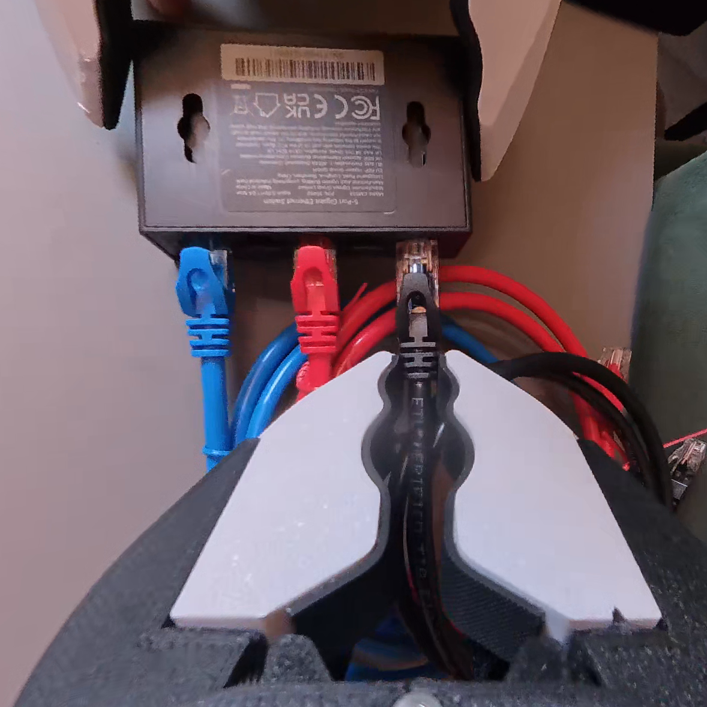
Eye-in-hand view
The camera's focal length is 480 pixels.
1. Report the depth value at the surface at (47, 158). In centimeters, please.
Looks like 14.3cm.
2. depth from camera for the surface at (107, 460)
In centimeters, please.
13.4cm from the camera.
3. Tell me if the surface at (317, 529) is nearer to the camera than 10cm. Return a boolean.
True
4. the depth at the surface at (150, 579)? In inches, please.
Maybe 2.8in.
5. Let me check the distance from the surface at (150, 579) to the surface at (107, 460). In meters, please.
approx 0.073m
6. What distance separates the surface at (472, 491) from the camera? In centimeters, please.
About 7.9cm.
